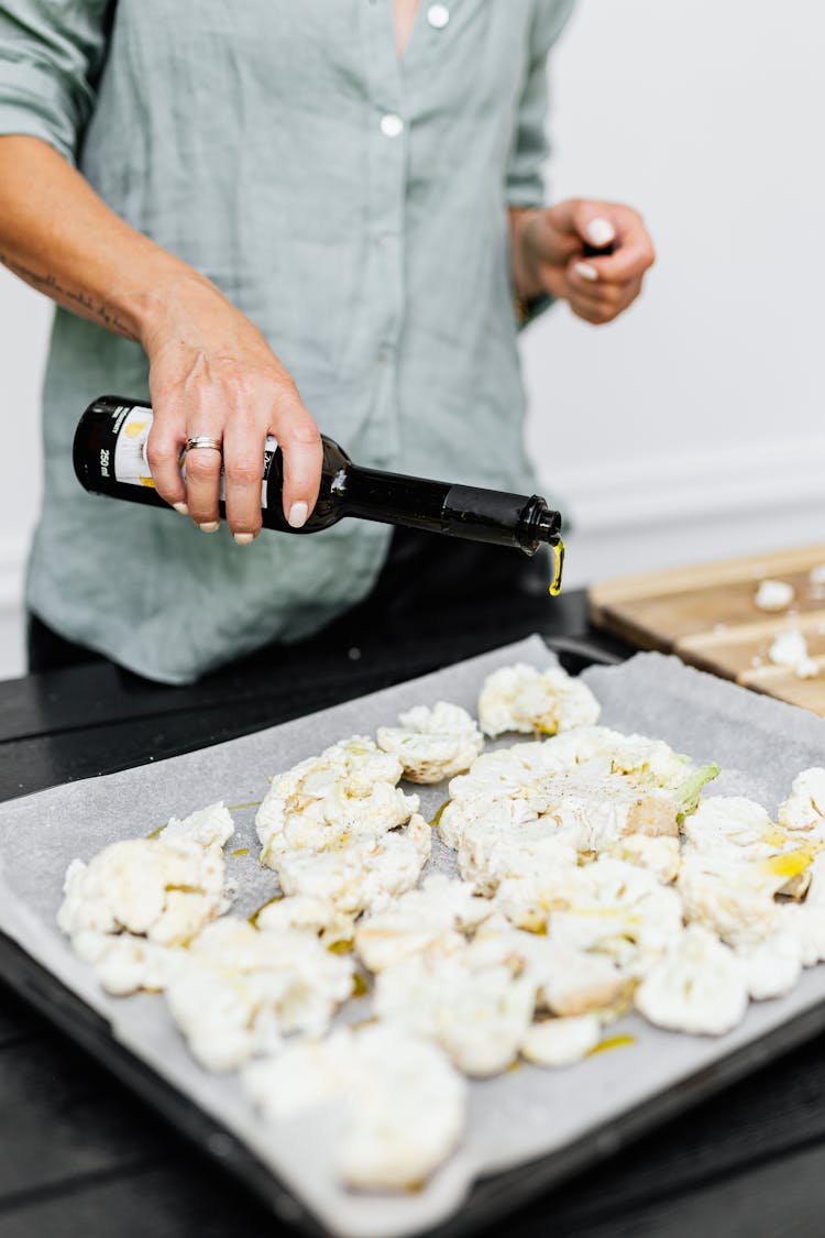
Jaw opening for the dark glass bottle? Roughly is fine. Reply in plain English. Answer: Close to 5 centimetres.
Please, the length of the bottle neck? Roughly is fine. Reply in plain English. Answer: It's 11 centimetres long.
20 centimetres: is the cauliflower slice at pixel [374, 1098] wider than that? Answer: no
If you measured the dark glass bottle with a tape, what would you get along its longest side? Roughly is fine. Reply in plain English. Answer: It's 25 centimetres long.
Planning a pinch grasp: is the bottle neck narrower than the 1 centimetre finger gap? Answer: no
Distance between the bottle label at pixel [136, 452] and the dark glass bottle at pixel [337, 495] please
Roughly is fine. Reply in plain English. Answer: My estimate is 11 centimetres.
